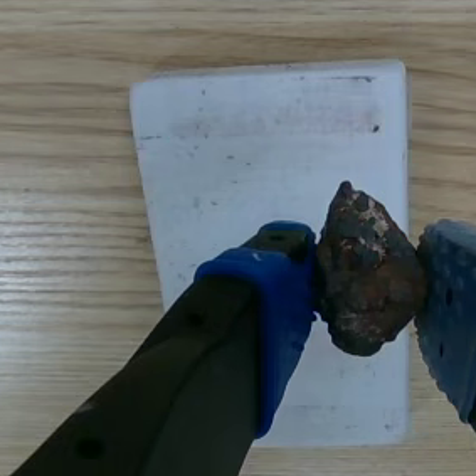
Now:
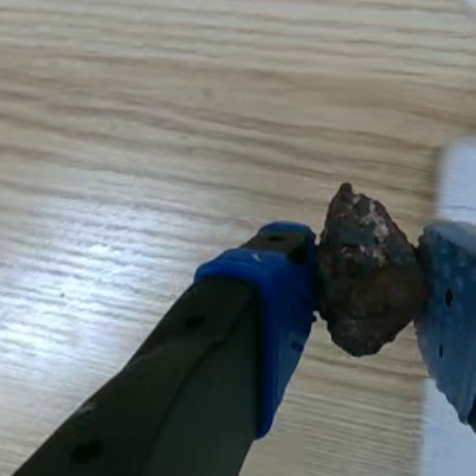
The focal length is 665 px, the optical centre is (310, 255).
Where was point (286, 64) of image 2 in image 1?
out of view
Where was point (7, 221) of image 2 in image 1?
out of view
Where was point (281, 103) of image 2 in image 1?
out of view
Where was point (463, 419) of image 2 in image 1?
on the gripper
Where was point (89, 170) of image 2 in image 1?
out of view
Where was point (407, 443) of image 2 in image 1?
hidden
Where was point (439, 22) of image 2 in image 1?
out of view
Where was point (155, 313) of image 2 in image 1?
out of view
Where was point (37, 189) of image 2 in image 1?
out of view
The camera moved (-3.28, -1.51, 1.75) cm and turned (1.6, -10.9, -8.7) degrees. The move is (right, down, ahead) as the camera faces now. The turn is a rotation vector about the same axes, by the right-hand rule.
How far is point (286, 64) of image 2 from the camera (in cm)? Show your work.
In image 1: out of view, so can't triangulate
Depth ≈ 14.5 cm
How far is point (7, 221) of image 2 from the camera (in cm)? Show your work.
In image 1: out of view, so can't triangulate
Depth ≈ 18.2 cm
